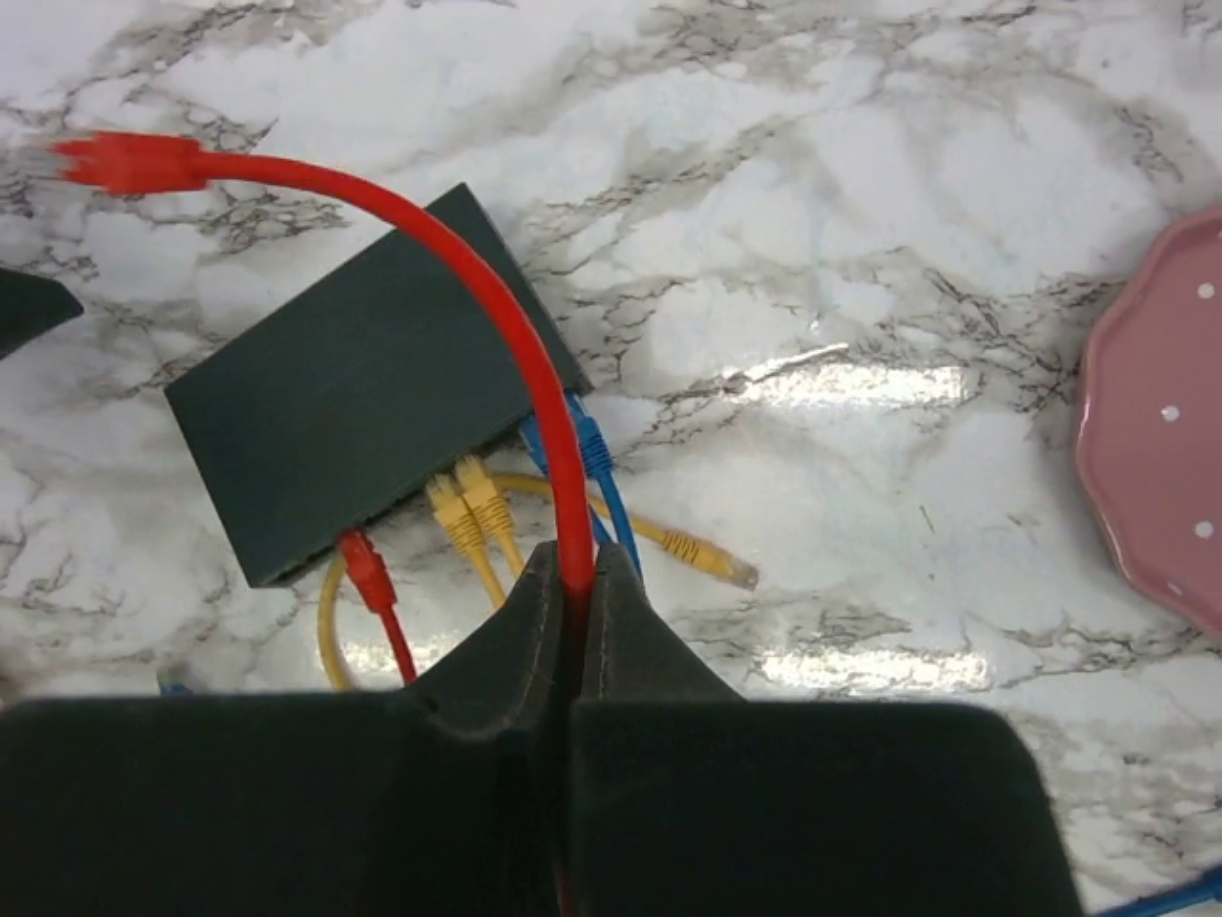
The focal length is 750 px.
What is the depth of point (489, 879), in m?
0.057
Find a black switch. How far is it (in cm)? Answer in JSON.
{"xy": [344, 411], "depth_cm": 30.4}
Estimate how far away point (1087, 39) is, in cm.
31.1
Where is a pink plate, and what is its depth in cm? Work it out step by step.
Location: (1165, 440)
Endpoints: (1148, 251), (1148, 597)
Size in the image = 597 - 251 = 346 px
True size ~ 13.9 cm
Depth = focal length * true size / size in the image = 750 * 13.9 / 346 = 30.1 cm
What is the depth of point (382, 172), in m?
0.333
